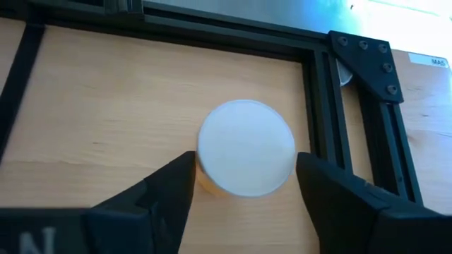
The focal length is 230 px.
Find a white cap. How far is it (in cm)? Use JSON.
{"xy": [247, 154], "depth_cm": 10.1}
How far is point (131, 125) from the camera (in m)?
0.159
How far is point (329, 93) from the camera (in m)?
0.180
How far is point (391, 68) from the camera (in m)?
0.191
